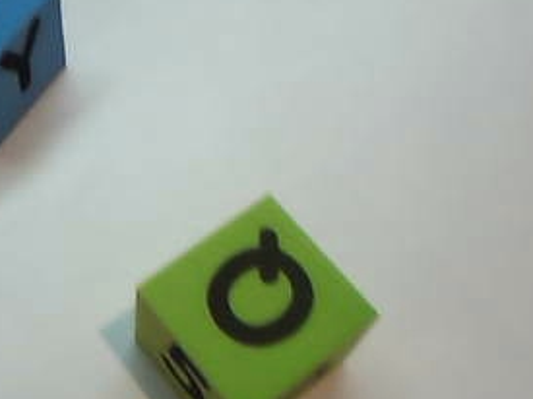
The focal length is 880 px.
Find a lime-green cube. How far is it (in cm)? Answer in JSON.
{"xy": [254, 312], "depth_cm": 25.1}
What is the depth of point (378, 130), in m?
0.342
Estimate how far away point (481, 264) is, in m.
0.317
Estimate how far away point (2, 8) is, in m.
0.300
